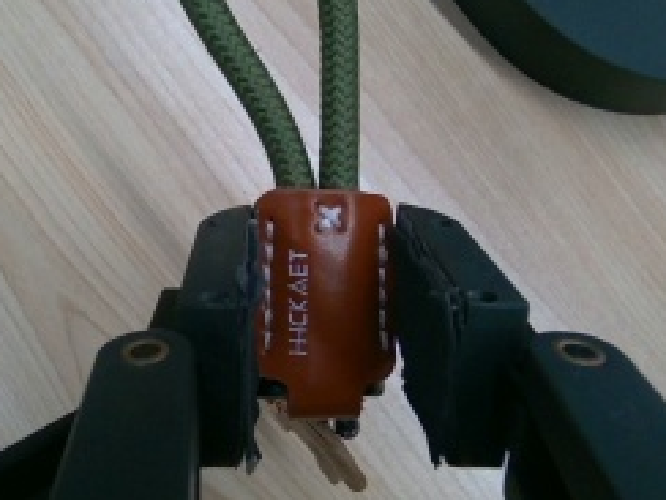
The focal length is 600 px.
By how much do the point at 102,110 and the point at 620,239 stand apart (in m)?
0.19

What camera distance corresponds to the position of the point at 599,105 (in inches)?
9.01

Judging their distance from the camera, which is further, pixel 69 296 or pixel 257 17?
pixel 257 17

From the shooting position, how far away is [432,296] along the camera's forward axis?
0.08 meters

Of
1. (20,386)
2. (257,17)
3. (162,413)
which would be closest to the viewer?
(162,413)

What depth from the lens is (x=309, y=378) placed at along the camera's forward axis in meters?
0.10

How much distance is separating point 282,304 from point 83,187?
13.5 cm

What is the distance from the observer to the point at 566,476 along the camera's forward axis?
6.3 cm

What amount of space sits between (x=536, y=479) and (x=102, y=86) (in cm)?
19.2

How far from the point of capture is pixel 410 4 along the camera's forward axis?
0.746 feet

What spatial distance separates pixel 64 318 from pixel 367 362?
0.14m

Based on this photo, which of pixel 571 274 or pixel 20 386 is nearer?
pixel 20 386

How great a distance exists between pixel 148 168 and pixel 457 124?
0.11 meters

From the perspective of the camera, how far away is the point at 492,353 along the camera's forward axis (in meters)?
0.08

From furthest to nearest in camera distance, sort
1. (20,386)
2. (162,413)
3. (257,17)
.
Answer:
(257,17) > (20,386) > (162,413)

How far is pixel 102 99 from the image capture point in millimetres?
206

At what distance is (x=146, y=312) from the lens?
0.20 m

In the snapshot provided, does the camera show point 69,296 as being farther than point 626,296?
No

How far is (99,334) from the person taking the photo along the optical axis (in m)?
0.20

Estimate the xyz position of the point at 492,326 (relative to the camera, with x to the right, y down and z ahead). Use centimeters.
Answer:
(2.0, 0.9, 7.7)

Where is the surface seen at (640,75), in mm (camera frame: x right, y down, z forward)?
(101, -58, 203)

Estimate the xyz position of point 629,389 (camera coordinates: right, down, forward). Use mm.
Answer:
(32, 15, 68)

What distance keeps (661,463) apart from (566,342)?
2.0 cm
